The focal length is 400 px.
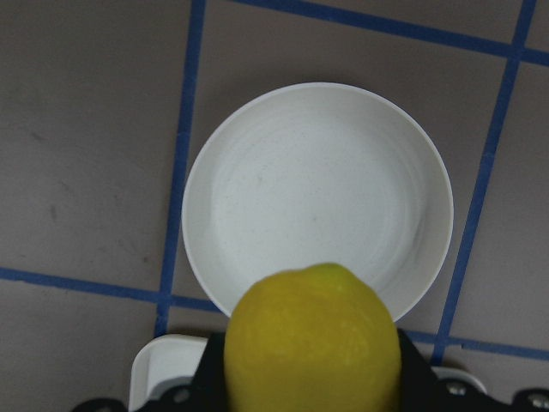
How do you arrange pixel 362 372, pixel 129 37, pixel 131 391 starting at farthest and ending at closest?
pixel 131 391, pixel 129 37, pixel 362 372

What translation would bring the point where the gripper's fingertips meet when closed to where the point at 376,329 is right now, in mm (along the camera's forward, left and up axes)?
(-26, -22, 16)

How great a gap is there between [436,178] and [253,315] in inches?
8.18

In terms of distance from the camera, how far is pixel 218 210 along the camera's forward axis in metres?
0.31

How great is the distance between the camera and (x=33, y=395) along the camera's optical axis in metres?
0.35

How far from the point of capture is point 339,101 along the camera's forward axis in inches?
11.13

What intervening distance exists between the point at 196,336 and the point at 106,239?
10.9 centimetres

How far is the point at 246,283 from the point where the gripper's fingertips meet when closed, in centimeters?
16.6

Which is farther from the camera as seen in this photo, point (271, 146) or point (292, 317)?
point (271, 146)

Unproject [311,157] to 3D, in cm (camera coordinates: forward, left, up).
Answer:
(30.4, -2.7, 3.7)

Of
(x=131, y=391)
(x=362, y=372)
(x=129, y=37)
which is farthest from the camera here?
(x=131, y=391)

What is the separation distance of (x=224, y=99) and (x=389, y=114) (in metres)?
0.12

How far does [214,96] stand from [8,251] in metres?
0.21

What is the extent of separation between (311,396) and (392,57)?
0.821ft

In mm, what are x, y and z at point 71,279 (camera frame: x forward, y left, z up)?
(325, 167, -60)

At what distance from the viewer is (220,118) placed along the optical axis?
0.30 meters

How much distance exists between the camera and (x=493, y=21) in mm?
289

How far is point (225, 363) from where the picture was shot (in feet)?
0.45

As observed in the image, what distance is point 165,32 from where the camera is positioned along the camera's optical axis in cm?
28.7

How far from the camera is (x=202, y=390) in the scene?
0.11 meters

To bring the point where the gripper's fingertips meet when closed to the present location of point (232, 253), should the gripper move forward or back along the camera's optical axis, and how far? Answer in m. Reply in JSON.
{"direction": "forward", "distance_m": 0.157}

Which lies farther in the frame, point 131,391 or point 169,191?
point 131,391

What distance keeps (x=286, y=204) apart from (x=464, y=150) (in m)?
0.14

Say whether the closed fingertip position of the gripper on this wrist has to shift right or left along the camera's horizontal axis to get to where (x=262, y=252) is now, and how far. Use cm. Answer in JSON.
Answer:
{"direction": "left", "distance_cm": 2.3}

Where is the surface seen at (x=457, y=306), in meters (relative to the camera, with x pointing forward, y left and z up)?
(0.337, -0.153, -0.085)

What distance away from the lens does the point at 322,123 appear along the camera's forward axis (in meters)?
0.30

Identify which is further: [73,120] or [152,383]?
[152,383]
